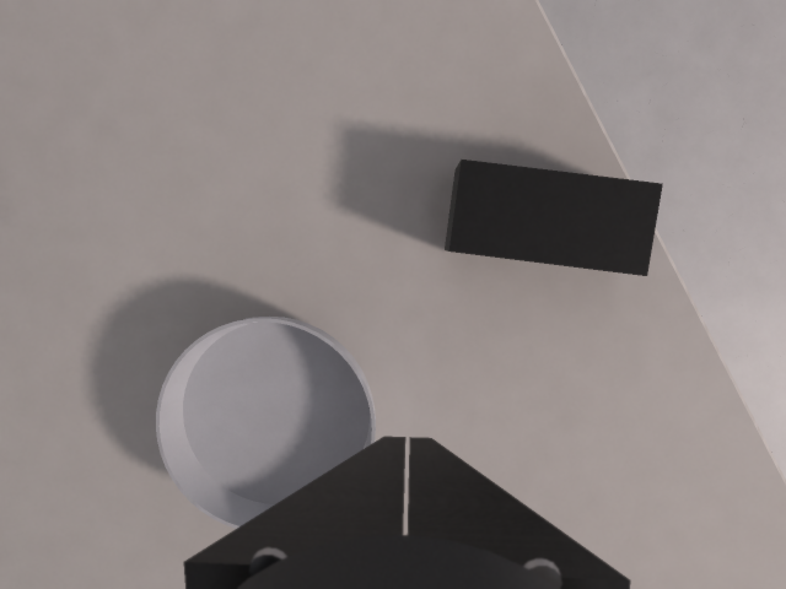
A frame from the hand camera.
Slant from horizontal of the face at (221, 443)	0°
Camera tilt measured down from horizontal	84°
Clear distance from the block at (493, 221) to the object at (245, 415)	59 mm
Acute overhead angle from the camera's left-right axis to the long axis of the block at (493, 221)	7°
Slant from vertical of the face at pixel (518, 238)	90°
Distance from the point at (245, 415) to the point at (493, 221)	140 mm
